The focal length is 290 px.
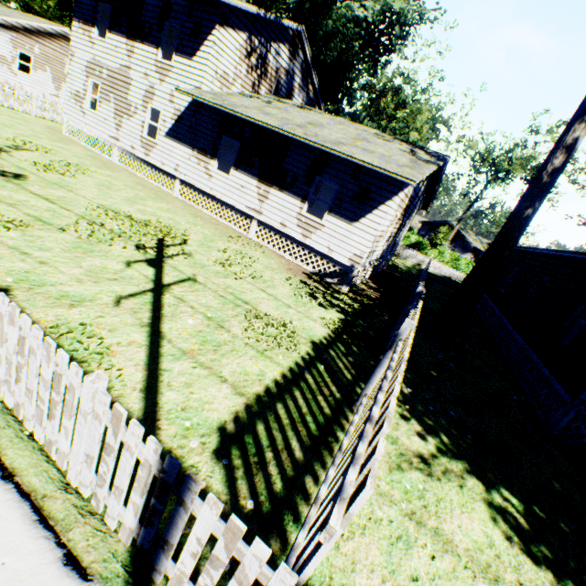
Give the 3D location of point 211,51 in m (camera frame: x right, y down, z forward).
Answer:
(-3.56, -10.49, 12.74)

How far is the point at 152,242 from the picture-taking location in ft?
28.4

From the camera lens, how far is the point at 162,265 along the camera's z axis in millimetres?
7586

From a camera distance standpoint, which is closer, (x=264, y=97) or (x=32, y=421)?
(x=32, y=421)

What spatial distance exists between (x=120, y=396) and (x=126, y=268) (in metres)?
3.84

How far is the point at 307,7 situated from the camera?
24.6 m

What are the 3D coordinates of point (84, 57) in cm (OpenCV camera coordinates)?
(-1152, -1304, 1620)

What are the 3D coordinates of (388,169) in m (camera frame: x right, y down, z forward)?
(3.03, -3.90, 9.28)

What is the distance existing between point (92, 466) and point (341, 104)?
35.0m

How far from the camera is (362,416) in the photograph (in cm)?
415

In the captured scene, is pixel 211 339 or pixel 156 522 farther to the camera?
pixel 211 339

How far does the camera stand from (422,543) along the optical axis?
3.61 meters

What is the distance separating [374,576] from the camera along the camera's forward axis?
307 cm

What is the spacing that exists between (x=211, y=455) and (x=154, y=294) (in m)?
3.83

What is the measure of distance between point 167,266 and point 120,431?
5960 millimetres

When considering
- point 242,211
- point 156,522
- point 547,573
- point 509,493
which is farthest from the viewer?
point 242,211

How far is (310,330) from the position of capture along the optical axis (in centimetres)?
761

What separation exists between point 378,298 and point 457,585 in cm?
1044

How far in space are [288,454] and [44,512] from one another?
2.57 metres

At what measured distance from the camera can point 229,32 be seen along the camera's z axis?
42.7 ft

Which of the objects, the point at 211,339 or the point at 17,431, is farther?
the point at 211,339

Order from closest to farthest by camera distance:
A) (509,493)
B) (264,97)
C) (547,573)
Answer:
(547,573)
(509,493)
(264,97)

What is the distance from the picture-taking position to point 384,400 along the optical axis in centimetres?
290
